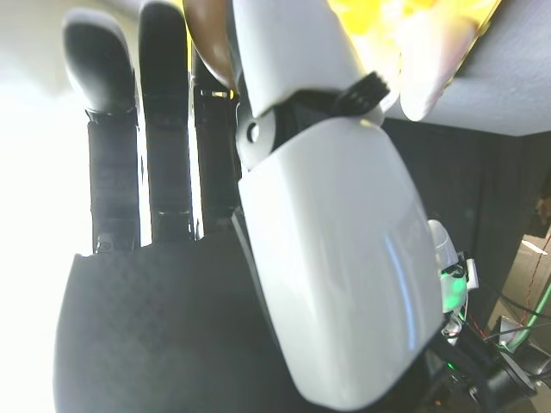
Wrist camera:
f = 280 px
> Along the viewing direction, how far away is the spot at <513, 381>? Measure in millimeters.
296 mm
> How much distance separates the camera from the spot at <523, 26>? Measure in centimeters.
18.0 cm
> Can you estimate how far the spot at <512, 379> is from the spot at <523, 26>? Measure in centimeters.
35.6 cm
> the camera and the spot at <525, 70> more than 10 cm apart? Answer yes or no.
yes
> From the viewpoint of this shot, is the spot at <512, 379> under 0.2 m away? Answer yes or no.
no
